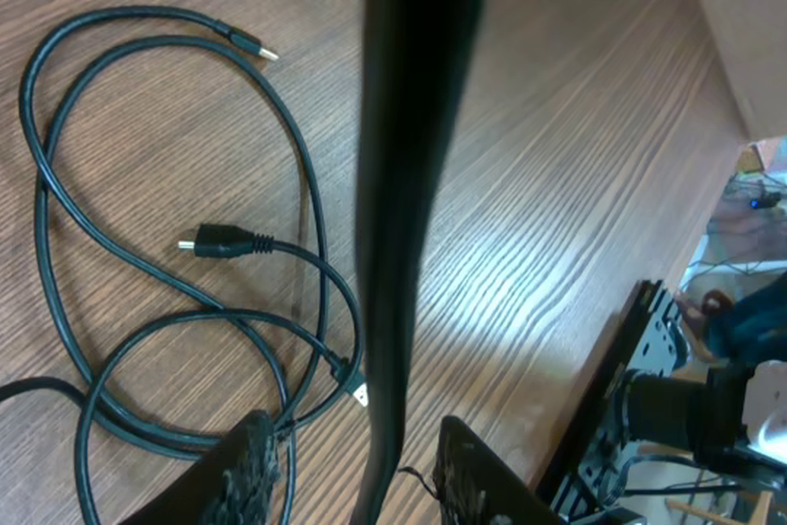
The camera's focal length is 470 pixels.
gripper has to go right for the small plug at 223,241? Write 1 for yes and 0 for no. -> 0
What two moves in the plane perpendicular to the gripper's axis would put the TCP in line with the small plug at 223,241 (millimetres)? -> left 75 millimetres / down 30 millimetres
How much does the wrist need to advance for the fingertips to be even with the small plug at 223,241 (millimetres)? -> 166 millimetres
